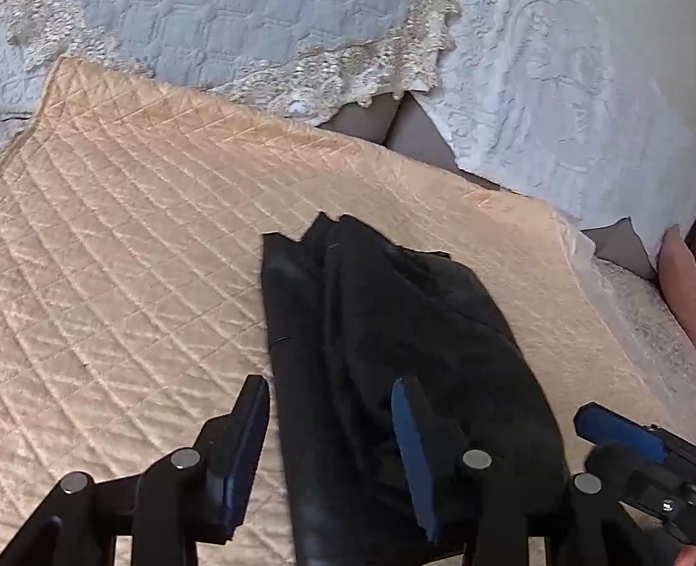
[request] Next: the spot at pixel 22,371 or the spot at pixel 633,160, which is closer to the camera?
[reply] spot at pixel 22,371
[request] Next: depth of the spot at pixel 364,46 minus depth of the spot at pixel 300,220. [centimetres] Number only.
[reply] 6.2
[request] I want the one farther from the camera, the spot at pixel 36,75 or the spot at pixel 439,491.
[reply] spot at pixel 36,75
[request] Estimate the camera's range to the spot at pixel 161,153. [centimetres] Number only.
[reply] 38.8
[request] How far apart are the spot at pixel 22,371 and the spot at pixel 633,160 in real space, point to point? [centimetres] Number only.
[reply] 113.7
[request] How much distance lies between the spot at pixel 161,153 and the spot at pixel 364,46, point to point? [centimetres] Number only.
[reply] 31.0
